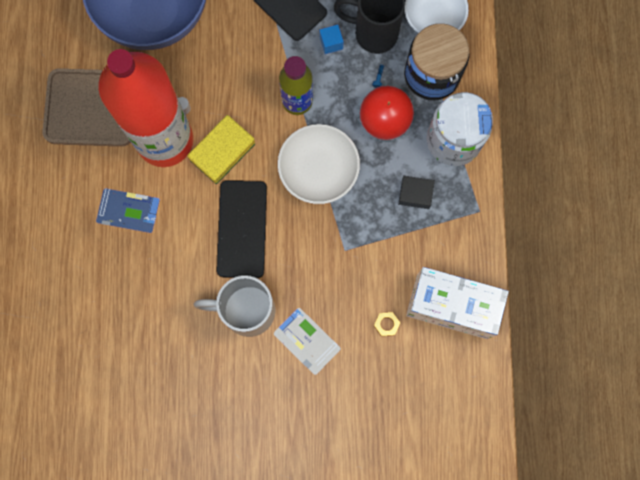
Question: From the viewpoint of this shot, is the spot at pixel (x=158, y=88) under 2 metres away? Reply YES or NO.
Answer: YES

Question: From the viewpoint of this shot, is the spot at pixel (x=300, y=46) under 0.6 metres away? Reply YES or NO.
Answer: NO

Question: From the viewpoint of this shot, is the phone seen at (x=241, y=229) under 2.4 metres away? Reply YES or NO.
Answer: YES

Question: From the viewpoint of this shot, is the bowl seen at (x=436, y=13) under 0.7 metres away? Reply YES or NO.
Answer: NO

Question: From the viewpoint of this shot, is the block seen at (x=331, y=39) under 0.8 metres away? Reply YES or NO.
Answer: NO

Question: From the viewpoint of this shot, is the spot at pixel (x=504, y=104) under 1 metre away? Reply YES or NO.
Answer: NO

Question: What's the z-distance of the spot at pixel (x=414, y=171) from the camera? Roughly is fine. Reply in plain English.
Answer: Roughly 1.3 metres.

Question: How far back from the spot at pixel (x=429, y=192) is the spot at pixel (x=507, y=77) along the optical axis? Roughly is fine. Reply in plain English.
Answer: About 1.0 metres further away.

